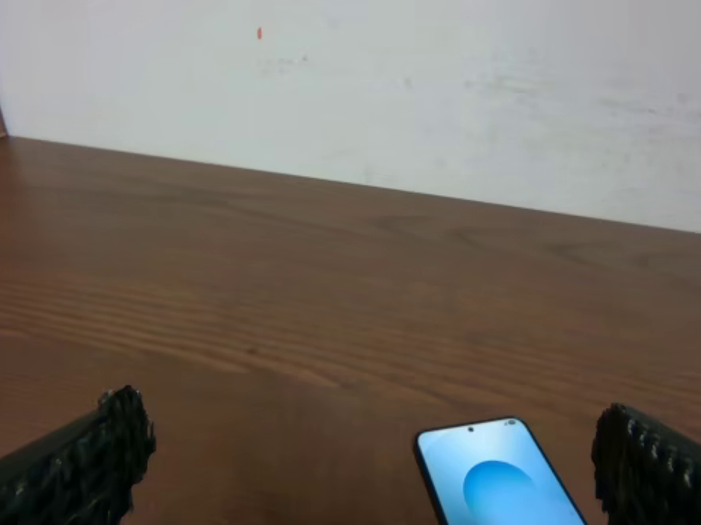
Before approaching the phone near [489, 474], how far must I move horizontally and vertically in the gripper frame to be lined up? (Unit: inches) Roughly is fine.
Shift 3 inches to the right and 6 inches down.
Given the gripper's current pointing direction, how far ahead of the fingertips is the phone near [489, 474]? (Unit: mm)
115 millimetres forward.
